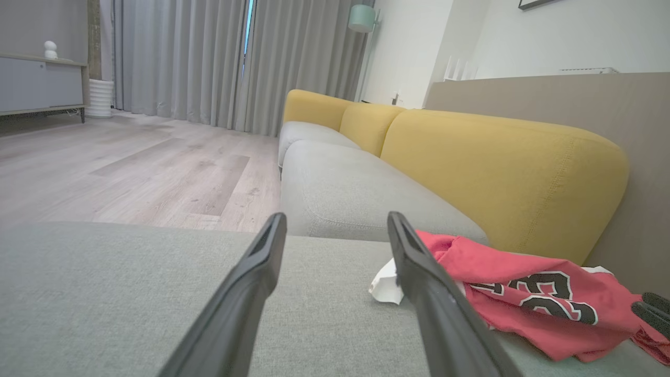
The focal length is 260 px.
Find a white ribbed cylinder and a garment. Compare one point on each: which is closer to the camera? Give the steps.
White ribbed cylinder: pixel (98, 110), depth ≈ 236.6 cm
Garment: pixel (559, 302), depth ≈ 26.3 cm
Depths: 26.3 < 236.6
Closer to the camera: garment
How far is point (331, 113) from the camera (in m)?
2.713
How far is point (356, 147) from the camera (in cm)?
179.4
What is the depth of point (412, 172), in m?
1.289
